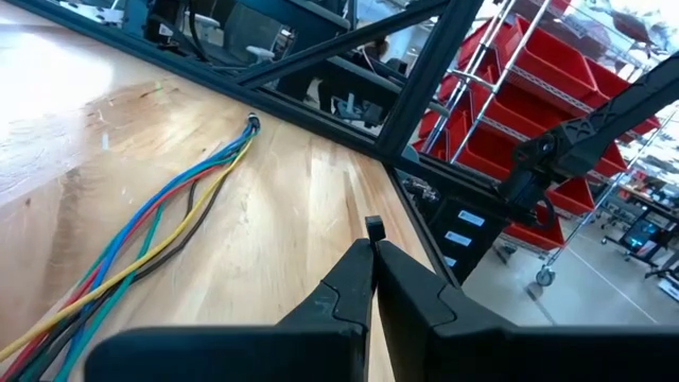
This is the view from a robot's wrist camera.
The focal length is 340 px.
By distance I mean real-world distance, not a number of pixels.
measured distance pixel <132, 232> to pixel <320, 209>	0.14m
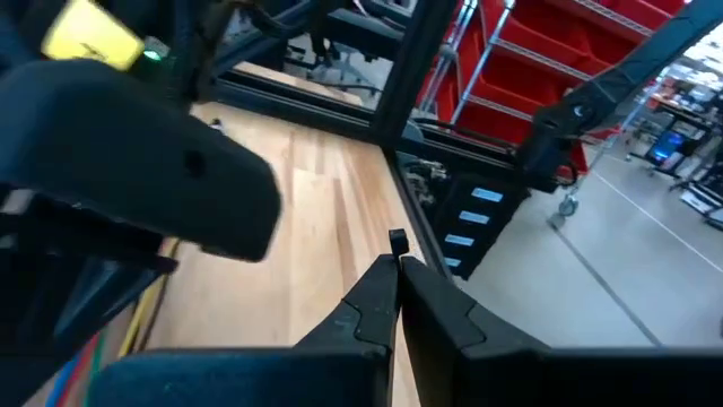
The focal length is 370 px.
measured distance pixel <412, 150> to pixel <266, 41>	0.21m
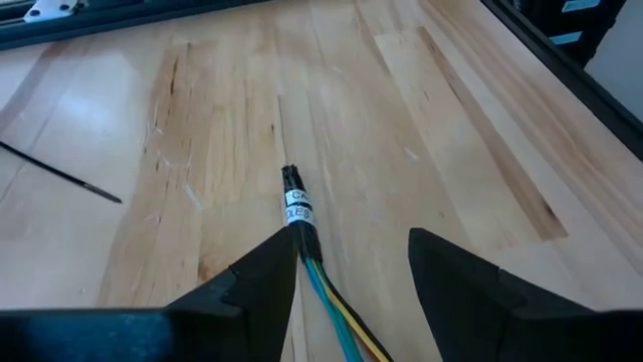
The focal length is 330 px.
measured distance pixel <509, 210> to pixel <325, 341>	0.12m
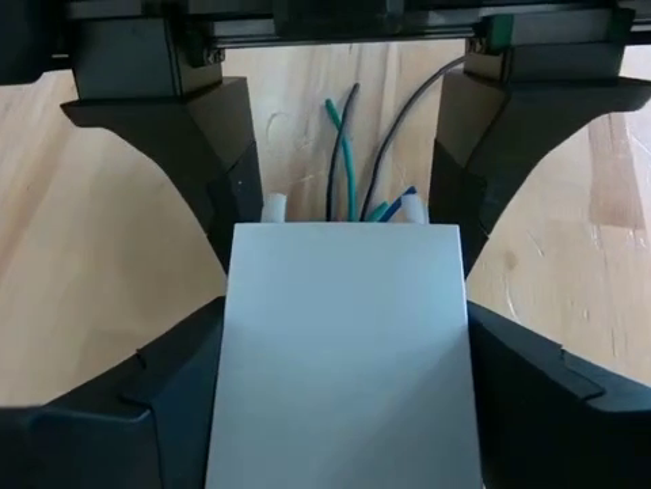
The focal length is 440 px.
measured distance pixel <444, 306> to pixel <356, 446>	0.03m
